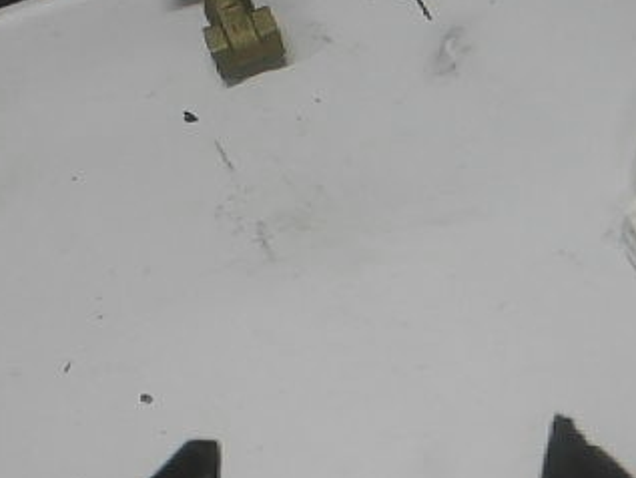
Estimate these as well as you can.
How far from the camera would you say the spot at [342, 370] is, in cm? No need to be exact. Its depth is about 39cm.
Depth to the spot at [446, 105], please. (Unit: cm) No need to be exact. 45cm from the camera.
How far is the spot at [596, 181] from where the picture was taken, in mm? About 419mm from the camera.
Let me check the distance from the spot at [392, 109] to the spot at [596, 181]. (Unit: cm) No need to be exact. Around 10cm.
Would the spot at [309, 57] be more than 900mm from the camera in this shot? No
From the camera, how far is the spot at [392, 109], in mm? Somewhere near 457mm.
